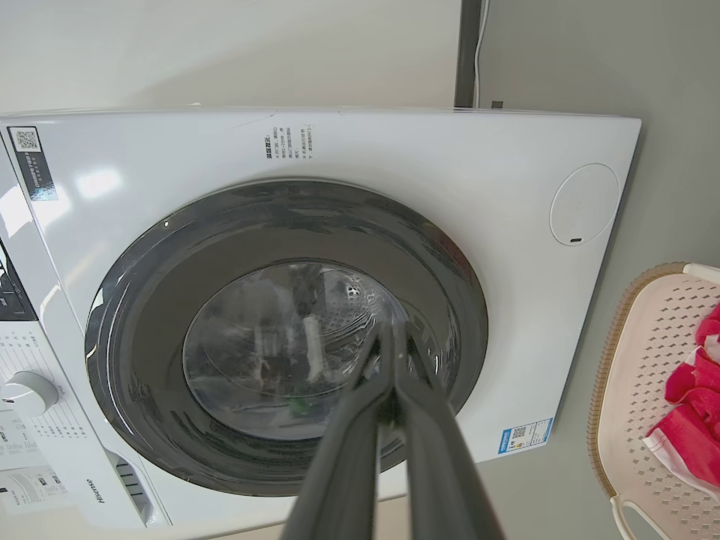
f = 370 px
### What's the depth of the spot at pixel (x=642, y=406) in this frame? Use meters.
0.367 m

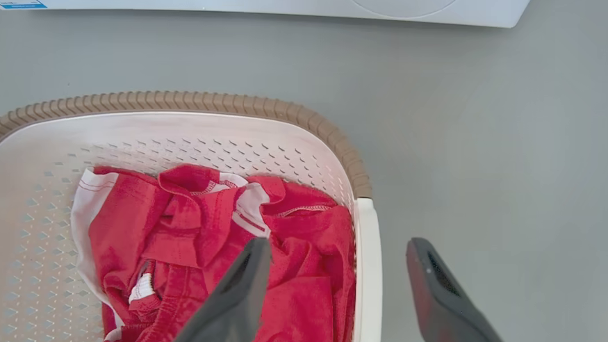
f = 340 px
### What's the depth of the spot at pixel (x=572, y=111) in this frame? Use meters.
0.228 m

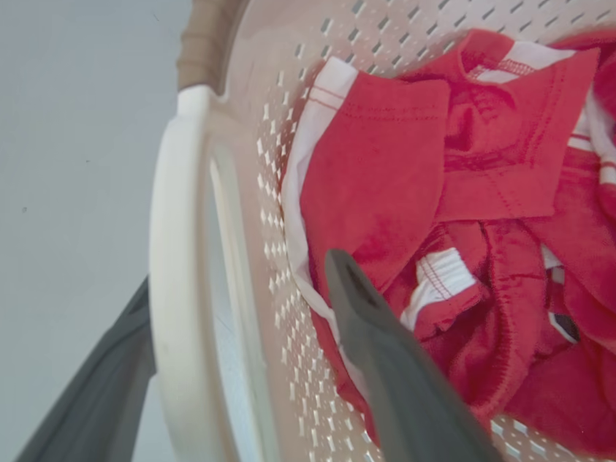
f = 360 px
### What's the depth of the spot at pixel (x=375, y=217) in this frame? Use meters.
0.154 m

